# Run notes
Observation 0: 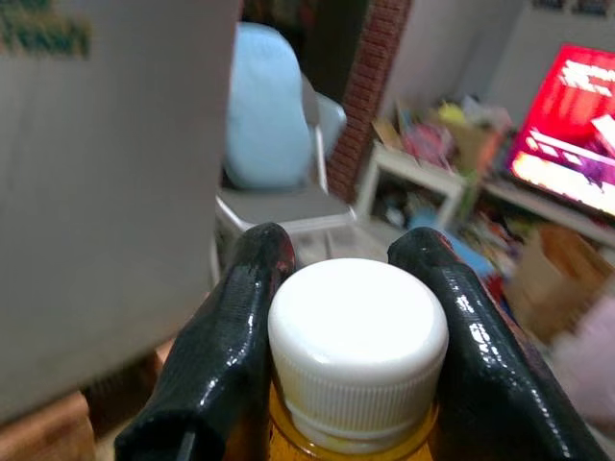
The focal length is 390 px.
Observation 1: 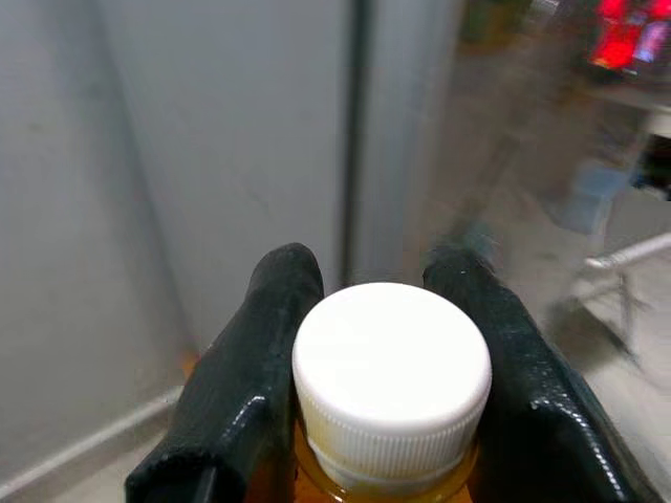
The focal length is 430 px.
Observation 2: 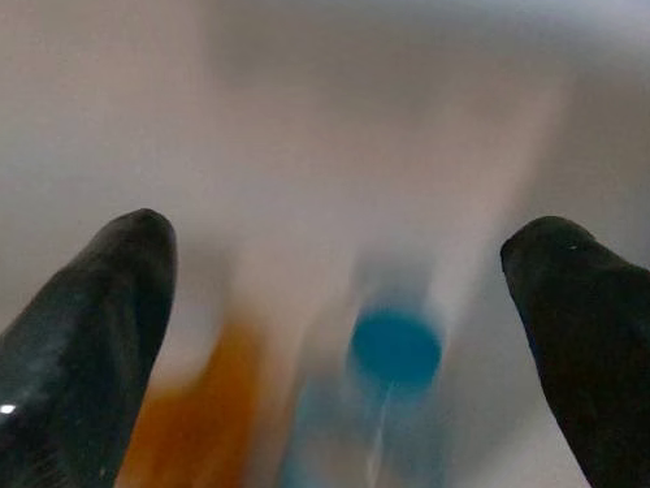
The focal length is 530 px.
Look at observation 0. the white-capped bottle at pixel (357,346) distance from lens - 5.7cm
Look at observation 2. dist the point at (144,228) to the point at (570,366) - 7.2cm
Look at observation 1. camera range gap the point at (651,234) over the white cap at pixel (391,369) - 77.4cm
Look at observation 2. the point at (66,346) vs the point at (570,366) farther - the point at (570,366)
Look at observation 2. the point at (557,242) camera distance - 9.0cm
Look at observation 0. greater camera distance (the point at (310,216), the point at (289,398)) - the point at (310,216)
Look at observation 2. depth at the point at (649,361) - 6.4cm
